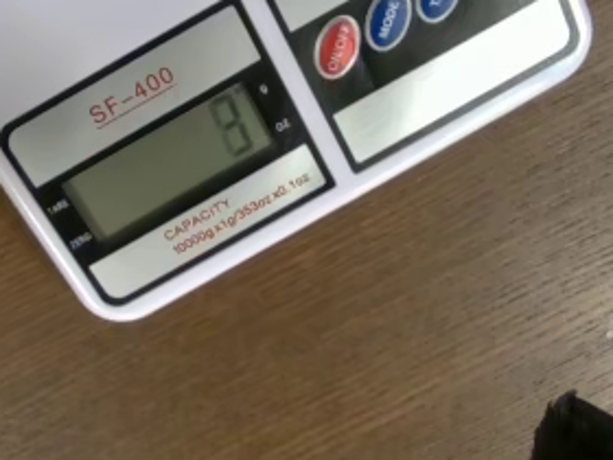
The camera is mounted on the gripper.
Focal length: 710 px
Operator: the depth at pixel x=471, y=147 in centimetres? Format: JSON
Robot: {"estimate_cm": 21.0}
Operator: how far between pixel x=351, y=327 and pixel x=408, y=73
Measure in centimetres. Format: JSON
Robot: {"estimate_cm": 7.7}
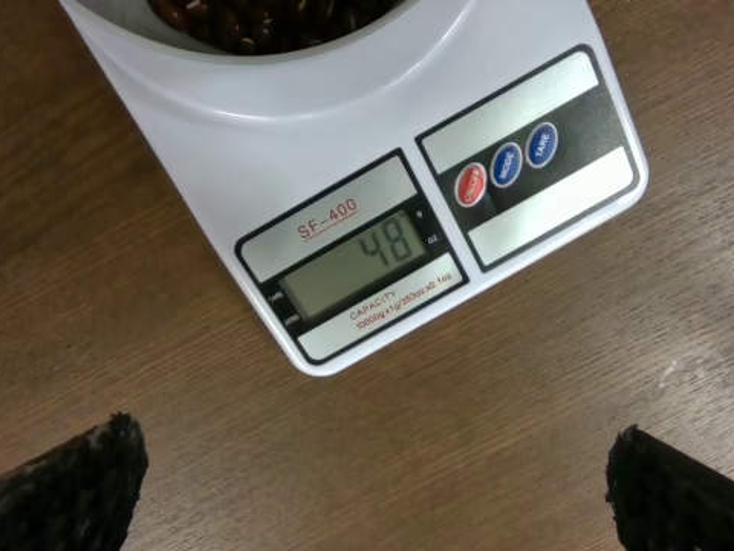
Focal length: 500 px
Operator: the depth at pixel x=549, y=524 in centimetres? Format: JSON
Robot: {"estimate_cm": 21.9}
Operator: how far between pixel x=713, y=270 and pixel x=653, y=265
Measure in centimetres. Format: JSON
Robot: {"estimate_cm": 2.6}
